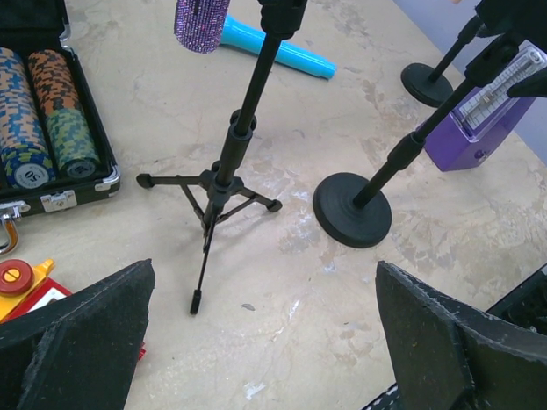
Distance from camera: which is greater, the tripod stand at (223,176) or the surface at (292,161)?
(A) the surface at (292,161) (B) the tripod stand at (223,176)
A
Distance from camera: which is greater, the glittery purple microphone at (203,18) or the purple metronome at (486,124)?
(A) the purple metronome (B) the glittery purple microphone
A
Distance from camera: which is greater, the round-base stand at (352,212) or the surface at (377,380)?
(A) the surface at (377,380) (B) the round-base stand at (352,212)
B
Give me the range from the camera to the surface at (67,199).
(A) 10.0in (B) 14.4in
B
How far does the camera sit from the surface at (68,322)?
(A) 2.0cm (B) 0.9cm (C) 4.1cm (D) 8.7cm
D
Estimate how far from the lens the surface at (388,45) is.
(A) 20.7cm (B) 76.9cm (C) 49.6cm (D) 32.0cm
B
